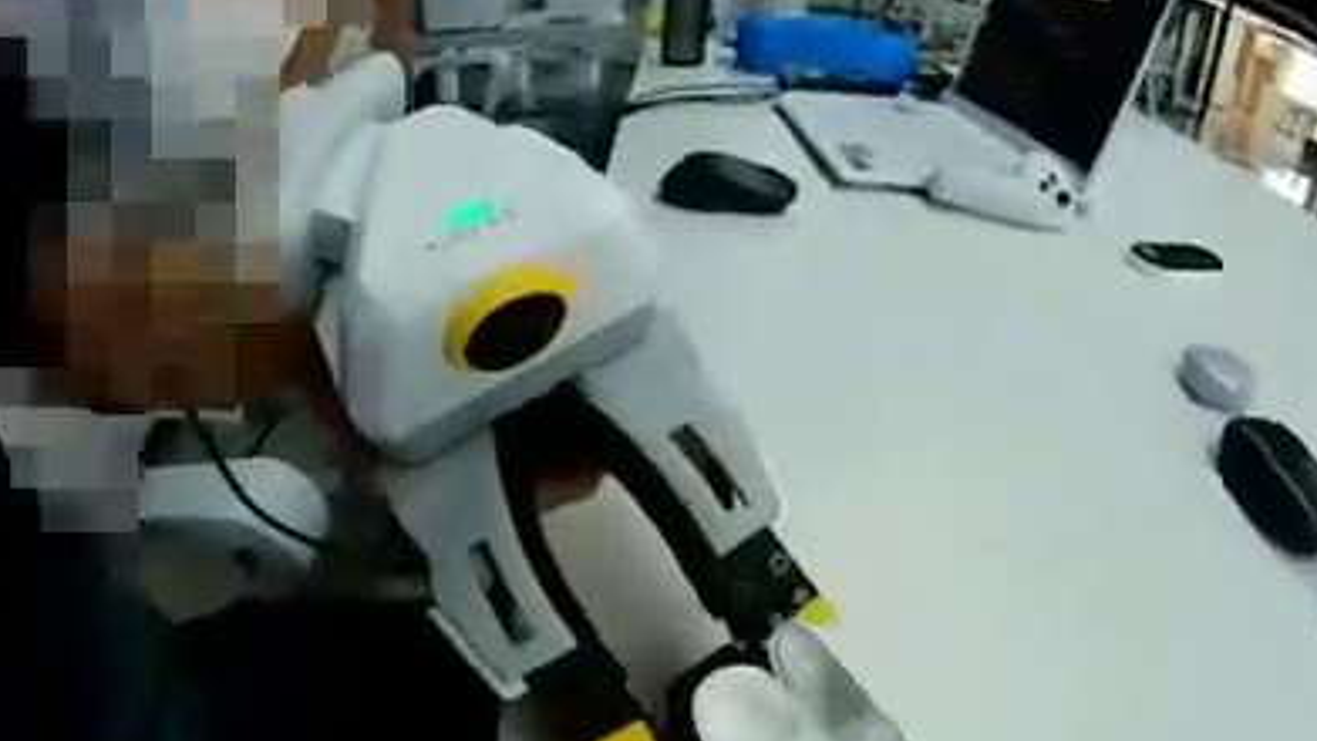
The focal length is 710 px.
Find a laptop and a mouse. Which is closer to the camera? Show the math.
Laptop: pixel (1025, 95), depth ≈ 67.9 cm
Mouse: pixel (722, 183), depth ≈ 48.6 cm
Comparison: 48.6 < 67.9
Closer to the camera: mouse
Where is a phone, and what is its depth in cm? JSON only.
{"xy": [1177, 257], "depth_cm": 52.7}
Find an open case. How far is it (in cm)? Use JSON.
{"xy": [749, 705], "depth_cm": 15.2}
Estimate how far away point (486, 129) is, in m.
0.12
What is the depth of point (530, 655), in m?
0.15
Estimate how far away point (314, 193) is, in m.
0.11
